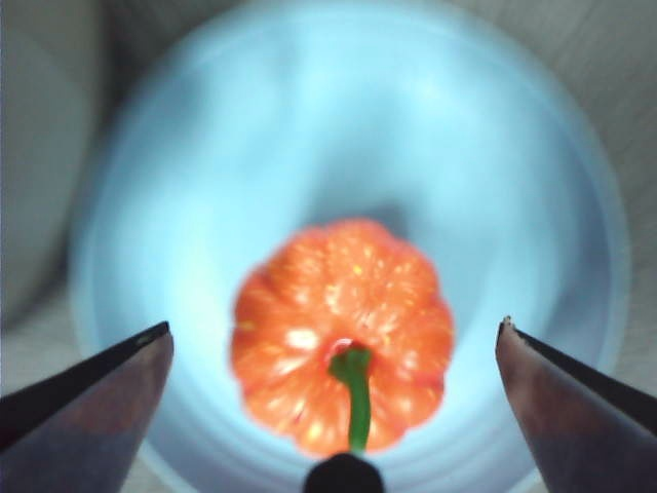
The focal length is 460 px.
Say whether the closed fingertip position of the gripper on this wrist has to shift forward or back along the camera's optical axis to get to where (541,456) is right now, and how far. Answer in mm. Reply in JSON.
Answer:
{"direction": "back", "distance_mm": 23}

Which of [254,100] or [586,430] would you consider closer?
[586,430]

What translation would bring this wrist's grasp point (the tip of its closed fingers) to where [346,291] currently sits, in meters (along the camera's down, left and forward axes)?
(-0.012, -0.003, 0.005)

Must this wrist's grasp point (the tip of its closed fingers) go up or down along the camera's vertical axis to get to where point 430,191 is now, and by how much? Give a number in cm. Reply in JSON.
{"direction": "up", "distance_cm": 4.8}

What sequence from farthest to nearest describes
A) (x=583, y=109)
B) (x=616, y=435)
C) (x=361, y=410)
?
(x=583, y=109) → (x=361, y=410) → (x=616, y=435)

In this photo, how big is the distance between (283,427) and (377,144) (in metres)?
0.116

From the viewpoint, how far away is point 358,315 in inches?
5.47

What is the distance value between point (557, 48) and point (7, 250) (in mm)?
216

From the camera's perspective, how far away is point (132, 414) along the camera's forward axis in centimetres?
10.8

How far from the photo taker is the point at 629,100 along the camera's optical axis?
0.189 metres

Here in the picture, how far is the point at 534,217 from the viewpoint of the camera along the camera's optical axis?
18.5 centimetres

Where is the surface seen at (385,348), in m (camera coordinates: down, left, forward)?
(0.031, -0.015, 0.140)

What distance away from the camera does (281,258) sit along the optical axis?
146mm

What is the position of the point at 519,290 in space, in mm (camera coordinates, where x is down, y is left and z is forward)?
(18, -75, 189)

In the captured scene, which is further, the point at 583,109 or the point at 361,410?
the point at 583,109

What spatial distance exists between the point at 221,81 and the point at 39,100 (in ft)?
0.220

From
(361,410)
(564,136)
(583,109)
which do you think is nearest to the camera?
(361,410)

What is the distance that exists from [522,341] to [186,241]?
0.140 m

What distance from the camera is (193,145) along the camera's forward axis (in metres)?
0.192

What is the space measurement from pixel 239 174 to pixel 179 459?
0.119 m

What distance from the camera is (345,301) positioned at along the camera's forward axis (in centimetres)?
13.9

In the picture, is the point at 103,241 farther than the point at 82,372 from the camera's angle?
Yes

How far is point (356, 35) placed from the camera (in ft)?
0.582

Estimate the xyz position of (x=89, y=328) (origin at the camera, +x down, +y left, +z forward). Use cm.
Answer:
(3.2, 9.6, 18.2)

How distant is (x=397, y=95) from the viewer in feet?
0.618

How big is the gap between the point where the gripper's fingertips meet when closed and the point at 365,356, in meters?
0.013

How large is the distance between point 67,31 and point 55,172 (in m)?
0.045
